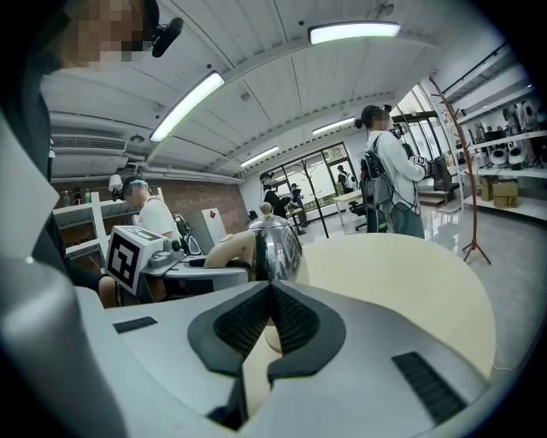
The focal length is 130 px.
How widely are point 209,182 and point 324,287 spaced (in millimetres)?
4394

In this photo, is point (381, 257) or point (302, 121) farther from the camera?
point (302, 121)

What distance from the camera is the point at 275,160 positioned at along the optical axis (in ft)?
15.28

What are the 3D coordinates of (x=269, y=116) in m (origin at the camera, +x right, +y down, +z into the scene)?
(-0.052, -2.251, 2.428)

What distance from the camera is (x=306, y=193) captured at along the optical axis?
4773 millimetres

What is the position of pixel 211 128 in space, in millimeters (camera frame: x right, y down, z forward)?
(-1206, -1793, 2140)

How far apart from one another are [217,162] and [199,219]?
194.0 cm

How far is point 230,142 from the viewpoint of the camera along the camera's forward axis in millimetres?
2892

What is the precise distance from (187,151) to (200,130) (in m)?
0.73

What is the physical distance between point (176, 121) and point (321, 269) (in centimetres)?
215.7

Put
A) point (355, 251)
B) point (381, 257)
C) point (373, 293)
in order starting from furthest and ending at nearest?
point (355, 251) > point (381, 257) > point (373, 293)

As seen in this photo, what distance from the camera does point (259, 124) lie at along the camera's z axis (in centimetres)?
259.8

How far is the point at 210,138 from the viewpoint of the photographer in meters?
2.41

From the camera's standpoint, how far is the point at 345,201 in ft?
7.86

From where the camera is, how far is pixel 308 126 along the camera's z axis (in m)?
3.24

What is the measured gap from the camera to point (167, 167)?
2.58 meters

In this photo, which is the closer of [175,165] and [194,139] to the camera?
[194,139]

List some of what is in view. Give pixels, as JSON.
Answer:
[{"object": "kettle", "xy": [275, 242]}]
